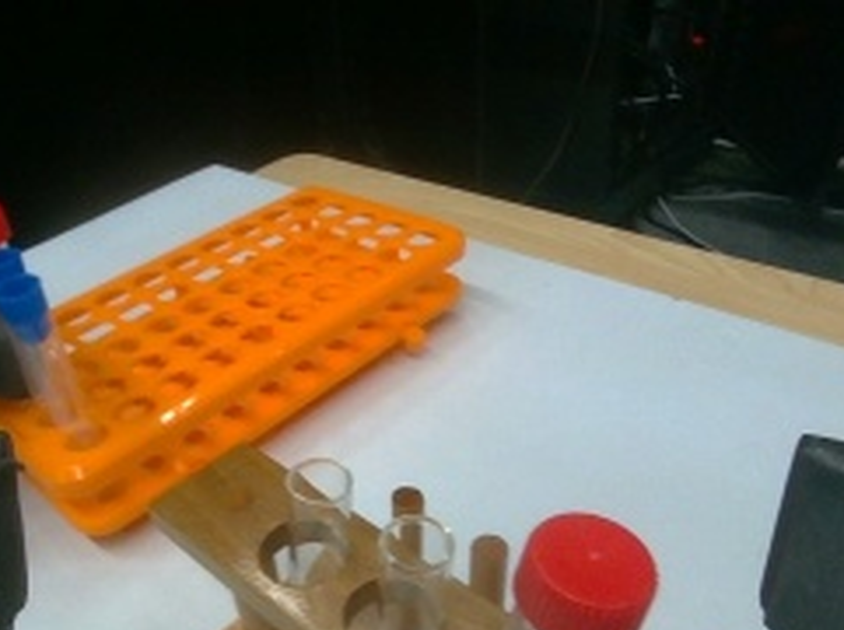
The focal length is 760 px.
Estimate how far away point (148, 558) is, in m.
0.31
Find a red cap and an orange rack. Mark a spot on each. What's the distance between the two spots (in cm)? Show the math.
Red cap: at (586, 572), depth ≈ 11.7 cm
Orange rack: at (208, 341), depth ≈ 34.3 cm
Difference in the image plane ≈ 10.7 cm
Depth difference = 34.3 − 11.7 = 22.6 cm
Total distance = √(difference in the image plane² + depth difference²) = √(10.7² + 22.6²) = 25.0 cm
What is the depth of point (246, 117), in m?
1.53
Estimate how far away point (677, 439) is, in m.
0.33
